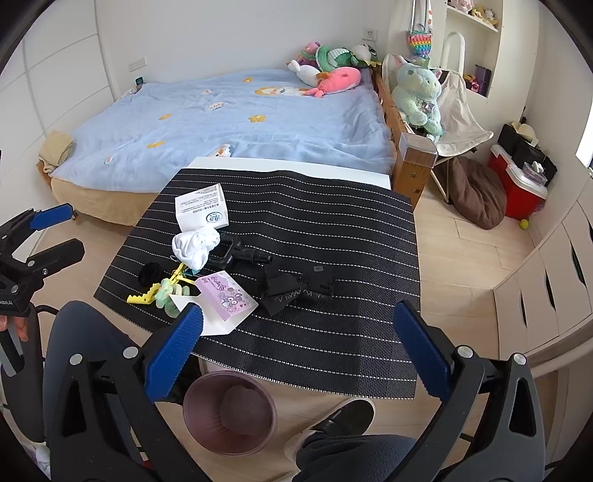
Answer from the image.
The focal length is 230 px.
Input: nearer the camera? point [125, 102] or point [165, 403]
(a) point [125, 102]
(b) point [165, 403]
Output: (b) point [165, 403]
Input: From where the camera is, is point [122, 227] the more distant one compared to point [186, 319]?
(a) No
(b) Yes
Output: (b) Yes
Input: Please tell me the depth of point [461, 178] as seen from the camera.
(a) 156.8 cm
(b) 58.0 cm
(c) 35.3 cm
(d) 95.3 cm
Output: (d) 95.3 cm
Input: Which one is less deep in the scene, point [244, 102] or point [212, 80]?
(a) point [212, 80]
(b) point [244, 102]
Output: (b) point [244, 102]
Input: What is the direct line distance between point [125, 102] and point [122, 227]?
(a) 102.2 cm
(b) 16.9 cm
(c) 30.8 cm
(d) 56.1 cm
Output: (a) 102.2 cm
